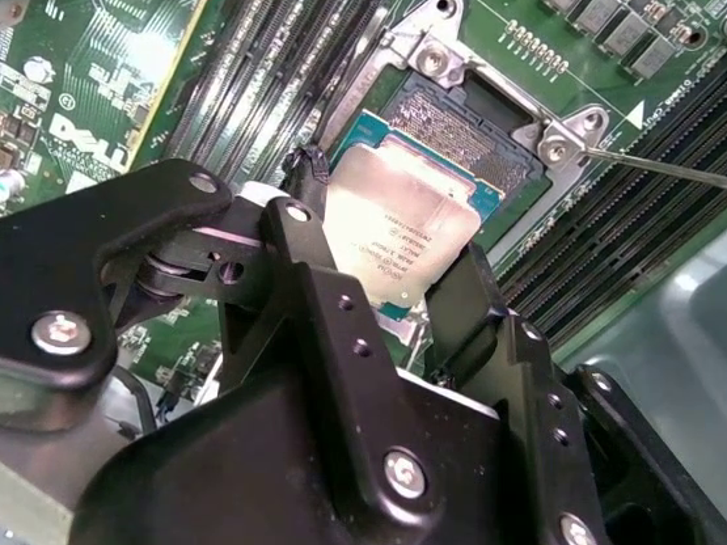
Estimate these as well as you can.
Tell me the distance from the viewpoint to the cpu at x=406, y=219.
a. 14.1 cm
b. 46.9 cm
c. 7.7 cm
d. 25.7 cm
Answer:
a
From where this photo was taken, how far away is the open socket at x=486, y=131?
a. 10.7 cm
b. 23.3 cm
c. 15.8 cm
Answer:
c
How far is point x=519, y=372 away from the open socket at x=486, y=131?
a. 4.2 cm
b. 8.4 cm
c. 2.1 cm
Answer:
b
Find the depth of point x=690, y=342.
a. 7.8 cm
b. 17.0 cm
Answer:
b
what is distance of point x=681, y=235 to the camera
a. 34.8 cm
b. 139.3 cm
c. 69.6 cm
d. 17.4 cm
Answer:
d
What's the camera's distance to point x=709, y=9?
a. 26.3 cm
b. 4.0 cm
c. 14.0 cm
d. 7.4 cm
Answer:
c
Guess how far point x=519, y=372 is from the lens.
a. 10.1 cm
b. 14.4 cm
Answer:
a
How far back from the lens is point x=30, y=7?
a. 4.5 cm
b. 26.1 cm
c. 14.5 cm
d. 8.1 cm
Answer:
c
